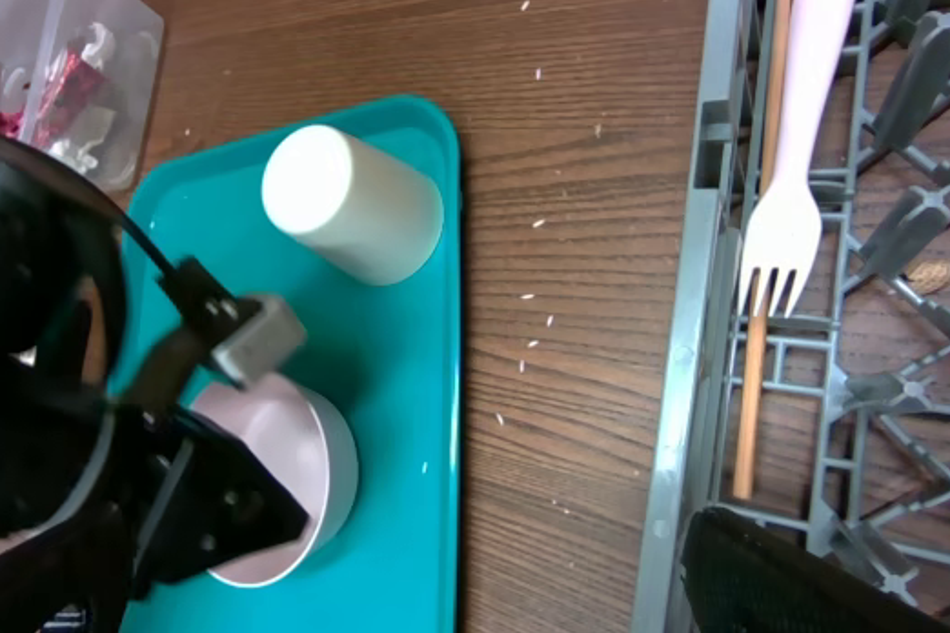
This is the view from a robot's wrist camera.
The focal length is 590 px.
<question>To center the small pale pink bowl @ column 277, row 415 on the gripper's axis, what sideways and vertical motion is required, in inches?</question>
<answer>It's 3.3 inches to the left and 5.3 inches down.</answer>
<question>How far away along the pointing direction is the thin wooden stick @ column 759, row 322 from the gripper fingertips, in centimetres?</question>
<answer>14.3 centimetres along the approach axis.</answer>
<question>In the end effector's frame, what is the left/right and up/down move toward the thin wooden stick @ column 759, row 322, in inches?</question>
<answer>The sideways and vertical offset from the gripper's axis to the thin wooden stick @ column 759, row 322 is 5.5 inches to the right and 1.1 inches down.</answer>
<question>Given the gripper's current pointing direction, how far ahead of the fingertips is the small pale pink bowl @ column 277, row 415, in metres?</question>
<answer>Around 0.238 metres to go.</answer>
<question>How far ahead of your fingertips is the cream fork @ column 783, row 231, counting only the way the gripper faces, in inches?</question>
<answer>The cream fork @ column 783, row 231: 5.8 inches.</answer>
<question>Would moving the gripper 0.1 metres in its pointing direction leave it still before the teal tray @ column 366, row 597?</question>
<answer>Yep.</answer>
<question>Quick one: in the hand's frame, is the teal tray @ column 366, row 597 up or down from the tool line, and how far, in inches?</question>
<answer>The up/down move of the end effector in its own frame that lines it up with the teal tray @ column 366, row 597 is 8.2 inches down.</answer>
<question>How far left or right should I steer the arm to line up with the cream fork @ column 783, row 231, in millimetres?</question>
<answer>Best guess: 143 millimetres to the right.</answer>
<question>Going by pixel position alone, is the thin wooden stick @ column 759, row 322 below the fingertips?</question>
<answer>Nope.</answer>
